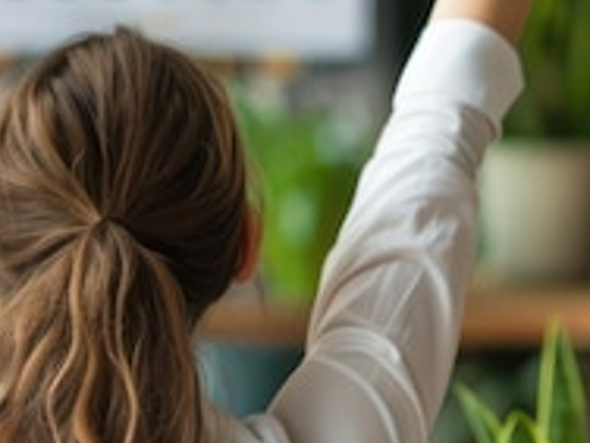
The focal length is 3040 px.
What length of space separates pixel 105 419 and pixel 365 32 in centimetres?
273

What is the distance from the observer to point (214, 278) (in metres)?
1.58

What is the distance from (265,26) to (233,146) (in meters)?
2.63

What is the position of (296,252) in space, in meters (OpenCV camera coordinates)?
(0.00, 0.04, 3.80)

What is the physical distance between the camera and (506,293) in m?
3.96

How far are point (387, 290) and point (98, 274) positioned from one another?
17 cm

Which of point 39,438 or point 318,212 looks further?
point 318,212

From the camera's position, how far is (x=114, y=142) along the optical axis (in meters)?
1.53

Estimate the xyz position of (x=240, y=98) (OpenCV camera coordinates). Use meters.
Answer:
(-0.07, -0.16, 4.08)

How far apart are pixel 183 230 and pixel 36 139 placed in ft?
0.29

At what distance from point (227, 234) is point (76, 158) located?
95mm

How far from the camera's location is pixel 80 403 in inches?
59.2

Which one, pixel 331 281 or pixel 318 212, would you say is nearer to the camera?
pixel 331 281

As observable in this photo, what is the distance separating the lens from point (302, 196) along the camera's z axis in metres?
3.79

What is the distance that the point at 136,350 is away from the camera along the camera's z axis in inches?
59.7

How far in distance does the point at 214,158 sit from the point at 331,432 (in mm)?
151

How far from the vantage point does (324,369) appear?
157 cm

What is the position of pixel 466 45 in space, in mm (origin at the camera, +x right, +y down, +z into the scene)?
(95, -98, 1696)

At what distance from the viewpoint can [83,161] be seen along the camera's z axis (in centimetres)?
153

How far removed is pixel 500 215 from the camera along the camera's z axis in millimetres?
4043
